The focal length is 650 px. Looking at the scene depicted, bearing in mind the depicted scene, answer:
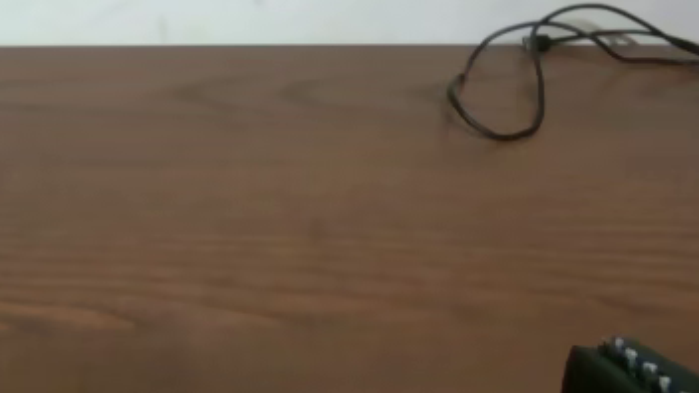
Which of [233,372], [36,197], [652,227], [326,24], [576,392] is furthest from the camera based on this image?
[326,24]

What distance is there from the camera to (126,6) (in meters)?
0.57

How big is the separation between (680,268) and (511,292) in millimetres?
105

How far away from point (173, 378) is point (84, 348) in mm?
48

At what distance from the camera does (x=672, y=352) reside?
0.34 m

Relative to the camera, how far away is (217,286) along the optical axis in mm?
343

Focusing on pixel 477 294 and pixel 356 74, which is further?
pixel 356 74

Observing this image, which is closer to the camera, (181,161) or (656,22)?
(181,161)

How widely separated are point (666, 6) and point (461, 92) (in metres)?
0.25

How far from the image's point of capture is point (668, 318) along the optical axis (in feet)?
1.17

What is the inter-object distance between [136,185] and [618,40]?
49.8 cm

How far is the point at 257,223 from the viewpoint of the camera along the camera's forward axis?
0.39m

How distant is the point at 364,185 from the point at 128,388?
20.2 cm

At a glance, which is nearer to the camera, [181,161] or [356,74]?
[181,161]

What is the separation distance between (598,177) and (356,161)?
16.5 cm

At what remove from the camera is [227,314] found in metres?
0.33

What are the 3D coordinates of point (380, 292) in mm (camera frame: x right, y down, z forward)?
(15, 51, 352)

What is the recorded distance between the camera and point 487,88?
0.56 meters

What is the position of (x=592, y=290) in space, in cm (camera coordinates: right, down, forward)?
(12.9, 5.0, 36.7)

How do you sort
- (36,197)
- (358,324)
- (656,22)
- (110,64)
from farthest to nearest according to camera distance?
(656,22)
(110,64)
(36,197)
(358,324)

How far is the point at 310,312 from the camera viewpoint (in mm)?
335

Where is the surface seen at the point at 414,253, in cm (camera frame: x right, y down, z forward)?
(3.5, 3.2, 38.0)

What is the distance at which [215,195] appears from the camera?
0.41 m
